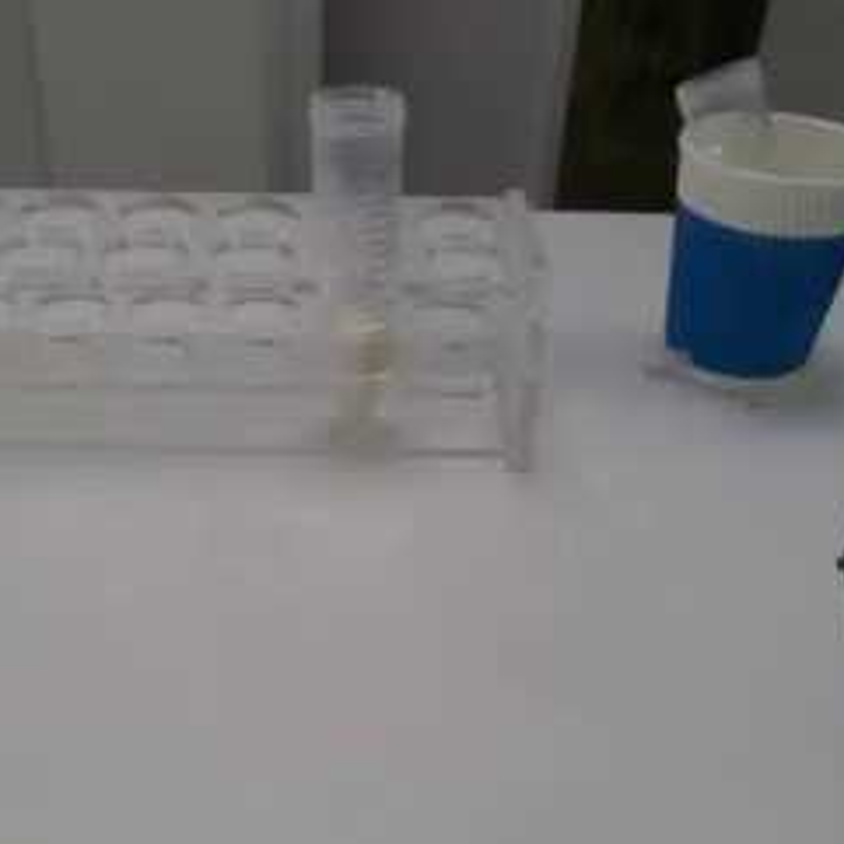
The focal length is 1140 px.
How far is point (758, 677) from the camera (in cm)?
33.3
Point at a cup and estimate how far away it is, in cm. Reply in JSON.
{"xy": [786, 183], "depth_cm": 39.7}
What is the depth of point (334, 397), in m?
0.420
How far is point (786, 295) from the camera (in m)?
0.427
